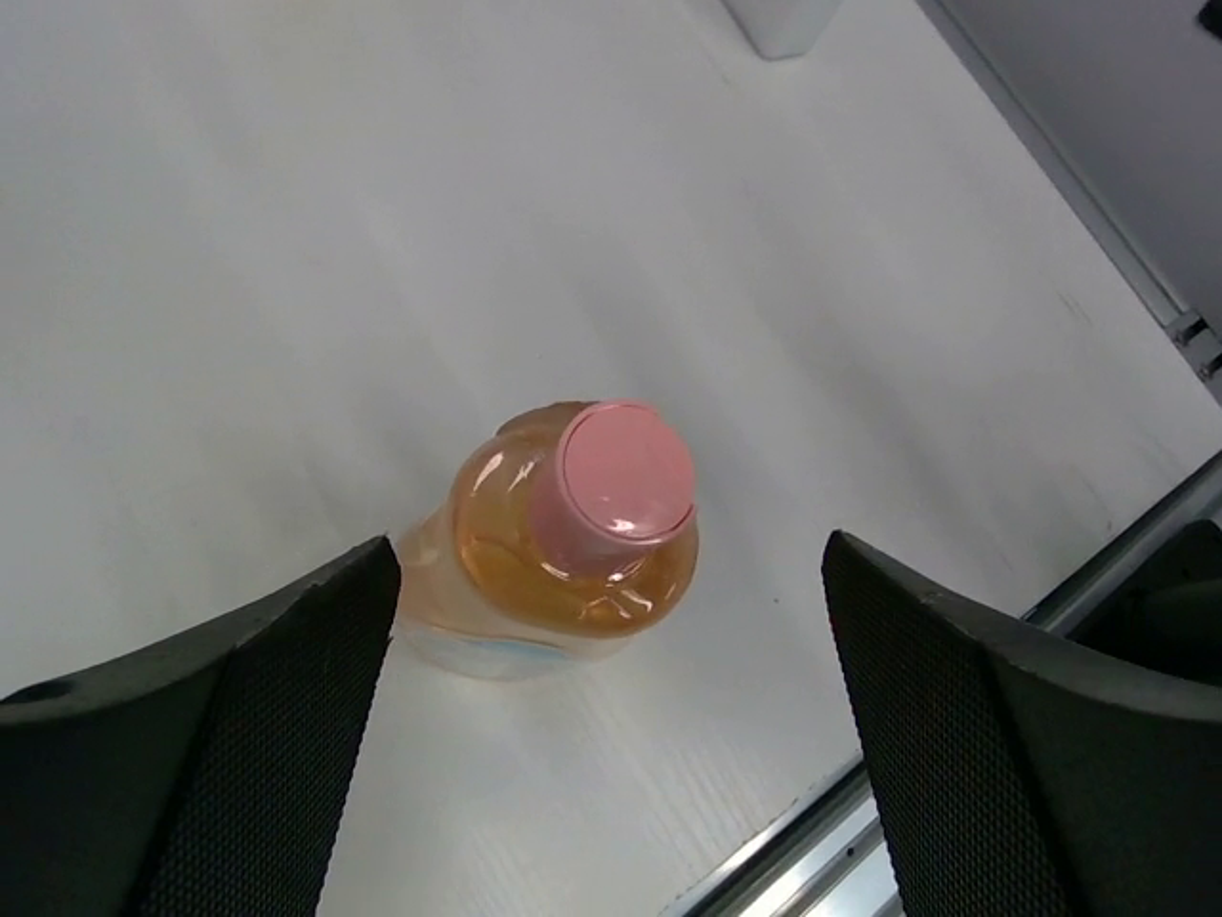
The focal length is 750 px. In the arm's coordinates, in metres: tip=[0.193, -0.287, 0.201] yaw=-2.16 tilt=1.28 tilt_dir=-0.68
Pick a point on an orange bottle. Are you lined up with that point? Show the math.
Orange bottle: pixel (562, 543)
Going straight down, the gripper lands at: (608, 552)
Gap right in the picture ≈ -0.008 m
Gap up in the picture ≈ 0.003 m
Picture right, in the arm's axes = (cos(yaw), sin(yaw)) = (cos(-2.16), sin(-2.16)) = (-0.556, -0.831)
Picture up, in the arm's axes = (-sin(yaw), cos(yaw)) = (0.831, -0.556)
Move = gap right * picture right + gap up * picture up = -0.008 * (-0.556, -0.831) + 0.003 * (0.831, -0.556) = (0.007, 0.005) m
Goal = tip + move = (0.193, -0.287) + (0.007, 0.005) = (0.200, -0.282) m
Distance to move = sqrt(0.007^2 + 0.005^2) = 0.009 m
Lined up (within 0.02 m)? 0.009 < 0.02, so yes
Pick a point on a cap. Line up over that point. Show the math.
Cap: pixel (613, 495)
Going straight down, the gripper lands at: (608, 552)
Gap right in the picture ≈ -0.001 m
Gap up in the picture ≈ 0.009 m
Picture right, in the arm's axes = (cos(yaw), sin(yaw)) = (cos(-2.16), sin(-2.16)) = (-0.556, -0.831)
Picture up, in the arm's axes = (-sin(yaw), cos(yaw)) = (0.831, -0.556)
Move = gap right * picture right + gap up * picture up = -0.001 * (-0.556, -0.831) + 0.009 * (0.831, -0.556) = (0.008, -0.004) m
Goal = tip + move = (0.193, -0.287) + (0.008, -0.004) = (0.201, -0.291) m
Distance to move = sqrt(0.008^2 + (-0.004)^2) = 0.009 m
Lined up already (within 0.02 m)? 0.009 < 0.02, so yes
